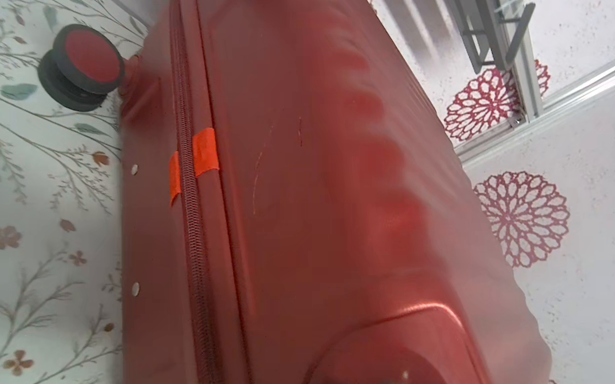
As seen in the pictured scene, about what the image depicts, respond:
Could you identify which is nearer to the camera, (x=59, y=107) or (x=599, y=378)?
(x=59, y=107)

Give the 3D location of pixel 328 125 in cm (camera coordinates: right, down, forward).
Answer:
(1.0, -3.0, 16.8)

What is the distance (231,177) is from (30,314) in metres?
0.154

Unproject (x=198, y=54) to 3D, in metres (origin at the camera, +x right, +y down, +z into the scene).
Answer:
(-0.083, -0.097, 0.259)

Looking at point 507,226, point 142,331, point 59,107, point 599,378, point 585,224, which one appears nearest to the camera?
point 142,331

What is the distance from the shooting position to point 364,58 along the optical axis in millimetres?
206

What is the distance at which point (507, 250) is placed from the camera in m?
0.708

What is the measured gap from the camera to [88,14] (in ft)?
1.192

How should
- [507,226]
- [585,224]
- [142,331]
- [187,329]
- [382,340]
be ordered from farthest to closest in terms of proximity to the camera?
[507,226] > [585,224] > [142,331] > [187,329] > [382,340]

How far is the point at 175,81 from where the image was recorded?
0.266 metres

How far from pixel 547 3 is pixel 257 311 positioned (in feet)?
2.158

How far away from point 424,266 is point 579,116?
786 mm

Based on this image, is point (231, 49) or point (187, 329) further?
point (231, 49)

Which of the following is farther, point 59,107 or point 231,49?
point 59,107

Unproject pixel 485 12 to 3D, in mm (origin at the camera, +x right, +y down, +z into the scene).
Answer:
(216, -203, 421)

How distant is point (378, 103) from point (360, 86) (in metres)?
0.013

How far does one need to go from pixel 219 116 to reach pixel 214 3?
10.3 cm

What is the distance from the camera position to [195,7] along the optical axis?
0.287 m

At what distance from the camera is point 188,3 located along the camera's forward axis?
0.295 m

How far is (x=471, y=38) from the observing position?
0.489 metres

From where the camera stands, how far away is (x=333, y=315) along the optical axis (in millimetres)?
139

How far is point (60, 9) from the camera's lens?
13.23 inches

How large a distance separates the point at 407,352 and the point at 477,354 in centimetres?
3.1
